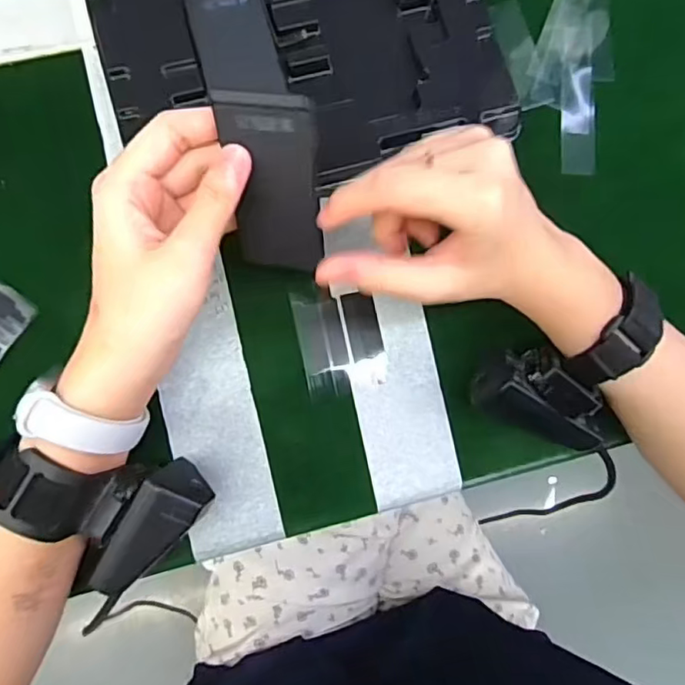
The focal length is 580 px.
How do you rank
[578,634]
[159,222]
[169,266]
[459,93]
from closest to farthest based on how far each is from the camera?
[169,266], [159,222], [459,93], [578,634]

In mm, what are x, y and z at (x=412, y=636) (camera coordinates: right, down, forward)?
(54, 225, 447)

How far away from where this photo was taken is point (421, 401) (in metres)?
0.343

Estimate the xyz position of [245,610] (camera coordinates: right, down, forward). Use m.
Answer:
(-0.083, 0.228, 0.496)

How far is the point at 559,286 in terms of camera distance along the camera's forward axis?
0.279 meters

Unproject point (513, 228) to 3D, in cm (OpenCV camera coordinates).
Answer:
(7.5, -5.0, 25.5)

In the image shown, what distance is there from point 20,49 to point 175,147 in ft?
0.539

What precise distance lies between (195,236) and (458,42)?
204 mm

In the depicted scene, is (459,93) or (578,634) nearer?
(459,93)

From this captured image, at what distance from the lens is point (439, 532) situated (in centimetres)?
54.7

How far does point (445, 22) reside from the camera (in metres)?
0.340

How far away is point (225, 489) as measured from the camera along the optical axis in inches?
13.11

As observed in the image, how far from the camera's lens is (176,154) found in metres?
0.264

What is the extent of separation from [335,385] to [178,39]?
217 millimetres

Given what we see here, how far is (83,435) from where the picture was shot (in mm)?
263

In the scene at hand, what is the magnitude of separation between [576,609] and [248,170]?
0.873 meters

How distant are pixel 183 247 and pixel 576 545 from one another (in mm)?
826

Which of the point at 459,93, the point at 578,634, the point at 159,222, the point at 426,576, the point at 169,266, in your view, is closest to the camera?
the point at 169,266

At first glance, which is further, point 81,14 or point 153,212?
point 81,14

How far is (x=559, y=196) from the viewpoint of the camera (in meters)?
0.365

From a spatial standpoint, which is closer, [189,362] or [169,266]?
[169,266]

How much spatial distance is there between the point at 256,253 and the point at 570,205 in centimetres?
20.4

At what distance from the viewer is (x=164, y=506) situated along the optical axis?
0.281 m
